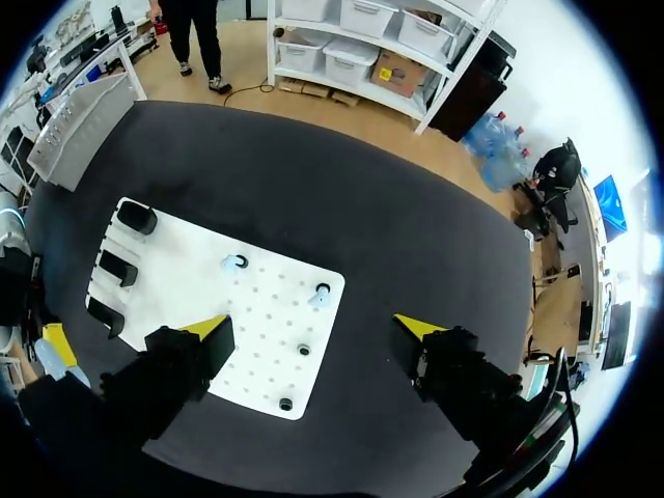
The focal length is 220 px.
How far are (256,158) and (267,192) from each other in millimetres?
51

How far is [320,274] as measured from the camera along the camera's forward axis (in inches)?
8.01

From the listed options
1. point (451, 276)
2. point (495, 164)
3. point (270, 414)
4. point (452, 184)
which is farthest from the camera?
point (495, 164)

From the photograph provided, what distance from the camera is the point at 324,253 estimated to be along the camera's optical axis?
21.7 cm

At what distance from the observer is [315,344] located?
18.5 centimetres

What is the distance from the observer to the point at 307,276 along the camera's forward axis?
0.661 ft

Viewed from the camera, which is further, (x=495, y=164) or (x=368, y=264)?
(x=495, y=164)

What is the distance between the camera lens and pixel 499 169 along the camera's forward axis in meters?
1.130

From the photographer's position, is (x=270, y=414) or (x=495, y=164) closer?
(x=270, y=414)

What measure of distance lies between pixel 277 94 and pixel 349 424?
165.9cm

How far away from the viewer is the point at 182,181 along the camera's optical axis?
221 millimetres

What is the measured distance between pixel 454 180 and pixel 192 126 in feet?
4.932

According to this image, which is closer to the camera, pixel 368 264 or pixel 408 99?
pixel 368 264

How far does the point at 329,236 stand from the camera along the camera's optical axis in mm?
223

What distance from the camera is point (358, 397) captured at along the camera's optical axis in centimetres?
17.8

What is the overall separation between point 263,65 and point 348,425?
2108 mm

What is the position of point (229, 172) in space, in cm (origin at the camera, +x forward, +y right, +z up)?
(23.1, -10.3, 8.0)

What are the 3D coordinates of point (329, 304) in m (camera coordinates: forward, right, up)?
(0.196, 0.010, -0.057)

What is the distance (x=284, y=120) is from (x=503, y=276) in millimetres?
392

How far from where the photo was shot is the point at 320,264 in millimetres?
214

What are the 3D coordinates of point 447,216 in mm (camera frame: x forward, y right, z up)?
(251, 168, 34)

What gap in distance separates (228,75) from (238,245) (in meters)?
1.859

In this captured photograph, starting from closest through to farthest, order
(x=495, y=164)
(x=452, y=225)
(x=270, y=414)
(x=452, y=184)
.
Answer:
(x=270, y=414), (x=452, y=225), (x=452, y=184), (x=495, y=164)
